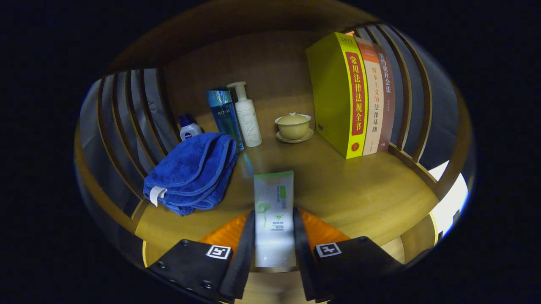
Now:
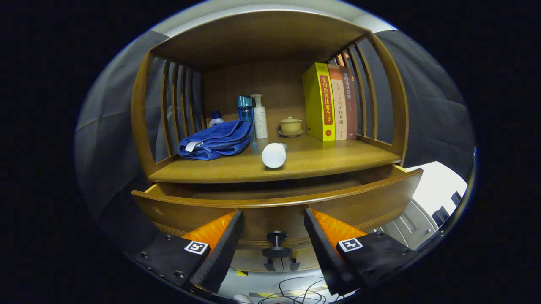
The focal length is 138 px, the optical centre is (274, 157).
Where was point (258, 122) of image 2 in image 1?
[245, 124]
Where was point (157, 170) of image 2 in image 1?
[137, 224]
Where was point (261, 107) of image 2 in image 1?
[246, 102]
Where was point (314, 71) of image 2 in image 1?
[333, 44]
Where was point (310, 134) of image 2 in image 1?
[322, 135]
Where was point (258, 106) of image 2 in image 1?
[242, 100]
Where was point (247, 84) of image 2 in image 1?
[222, 69]
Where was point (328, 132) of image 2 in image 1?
[355, 146]
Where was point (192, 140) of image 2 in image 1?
[153, 184]
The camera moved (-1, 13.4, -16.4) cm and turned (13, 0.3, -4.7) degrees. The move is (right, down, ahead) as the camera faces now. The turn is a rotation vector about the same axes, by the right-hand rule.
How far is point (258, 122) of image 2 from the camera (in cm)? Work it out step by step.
Match in image 1: (245, 124)
Lens distortion: too large to triangulate
Depth by eye ~ 51.4 cm
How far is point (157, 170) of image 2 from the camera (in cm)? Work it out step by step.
Match in image 1: (137, 224)
Lens distortion: too large to triangulate
Depth by eye ~ 26.2 cm
